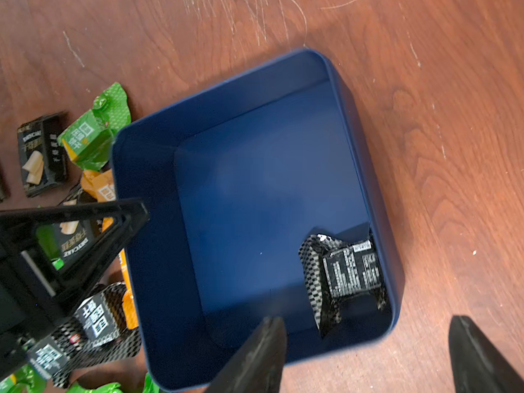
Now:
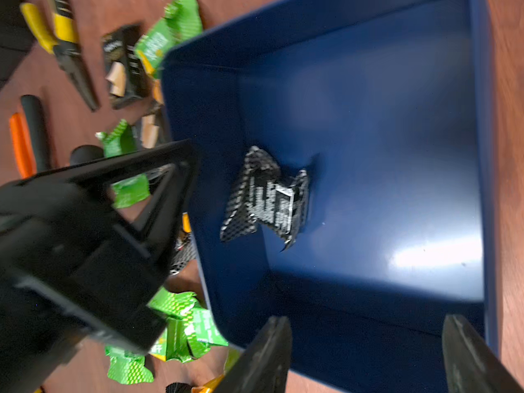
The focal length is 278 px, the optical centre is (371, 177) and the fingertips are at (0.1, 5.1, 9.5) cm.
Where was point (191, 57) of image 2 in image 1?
[137, 136]
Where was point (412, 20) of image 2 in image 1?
[304, 101]
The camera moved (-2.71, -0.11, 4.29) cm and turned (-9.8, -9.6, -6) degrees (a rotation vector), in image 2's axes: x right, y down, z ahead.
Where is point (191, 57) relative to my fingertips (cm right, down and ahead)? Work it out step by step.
Match in image 1: (137, 136)
Lens distortion: small, but non-square pixels can throw off triangulation
Estimated depth ≈ 20.2 cm
Right of the camera ≈ -13.0 cm
Down from the camera ≈ -8.1 cm
Offset = (right, down, depth) - fingertips = (-13.0, -8.1, 20.2) - (0.1, 5.1, 9.5) = (-13.1, -13.2, 10.7) cm
Between the fingers? no
